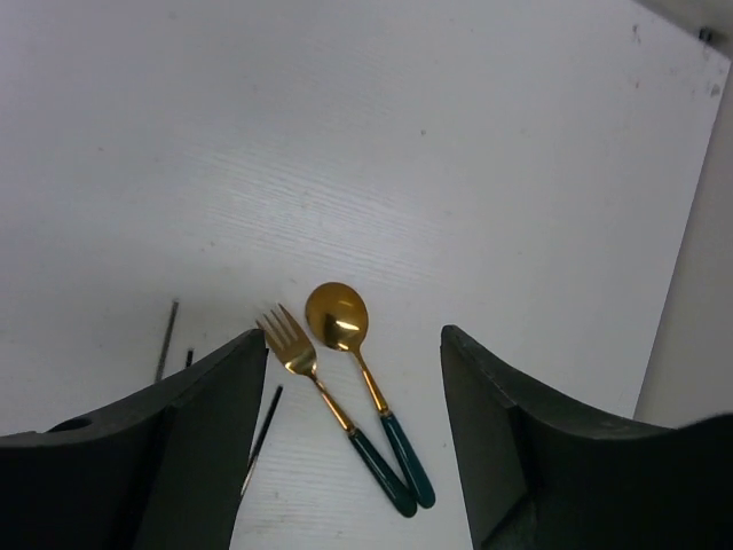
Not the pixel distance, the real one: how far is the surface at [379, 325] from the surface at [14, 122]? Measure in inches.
9.8

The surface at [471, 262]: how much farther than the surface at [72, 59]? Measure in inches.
3.4

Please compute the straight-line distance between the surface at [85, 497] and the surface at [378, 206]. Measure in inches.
10.8

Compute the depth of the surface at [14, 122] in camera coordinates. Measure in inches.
9.8

